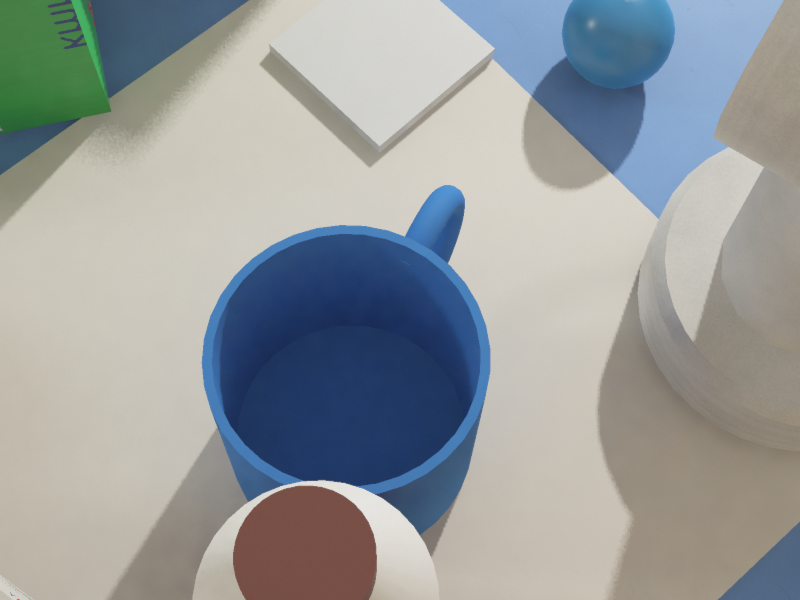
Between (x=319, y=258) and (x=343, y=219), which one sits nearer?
(x=319, y=258)

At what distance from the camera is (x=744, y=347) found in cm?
46.1

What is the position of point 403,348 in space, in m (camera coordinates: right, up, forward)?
(0.001, -0.017, 0.492)

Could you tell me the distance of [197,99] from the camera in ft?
1.753

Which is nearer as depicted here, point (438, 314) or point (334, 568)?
point (334, 568)

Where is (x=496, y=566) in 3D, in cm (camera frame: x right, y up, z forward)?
(3.3, -9.1, 46.7)

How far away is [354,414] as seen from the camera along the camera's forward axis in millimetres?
483

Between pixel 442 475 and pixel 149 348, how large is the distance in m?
0.137

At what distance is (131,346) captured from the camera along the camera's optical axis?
0.495 metres

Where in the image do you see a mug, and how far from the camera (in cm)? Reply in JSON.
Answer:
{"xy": [353, 363], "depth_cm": 49.0}

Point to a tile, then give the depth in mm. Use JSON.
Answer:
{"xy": [381, 60], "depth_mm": 536}

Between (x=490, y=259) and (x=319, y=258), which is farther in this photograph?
(x=490, y=259)

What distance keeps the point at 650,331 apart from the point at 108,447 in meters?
0.196

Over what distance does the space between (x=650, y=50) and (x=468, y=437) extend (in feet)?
0.601

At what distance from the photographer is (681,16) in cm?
55.4

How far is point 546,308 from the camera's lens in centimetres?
50.3

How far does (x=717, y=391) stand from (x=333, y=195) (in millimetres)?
161

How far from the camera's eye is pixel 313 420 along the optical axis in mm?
482

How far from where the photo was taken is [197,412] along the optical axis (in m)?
0.486
